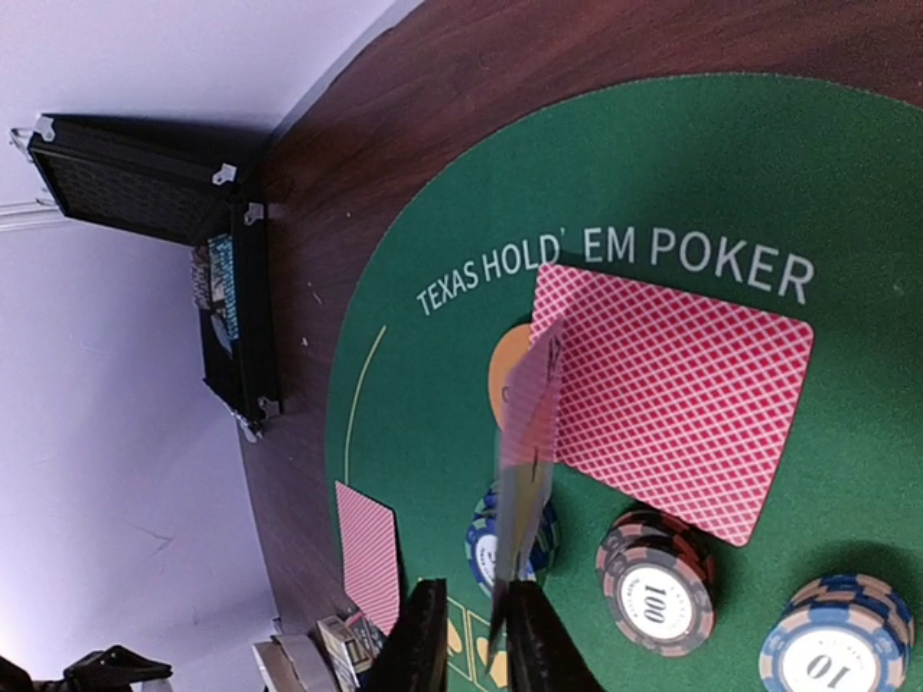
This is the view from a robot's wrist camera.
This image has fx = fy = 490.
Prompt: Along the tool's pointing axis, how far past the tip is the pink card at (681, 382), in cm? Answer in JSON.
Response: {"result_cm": 4.7}

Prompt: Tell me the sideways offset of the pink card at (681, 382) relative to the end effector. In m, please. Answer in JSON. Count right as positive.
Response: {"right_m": 0.056}

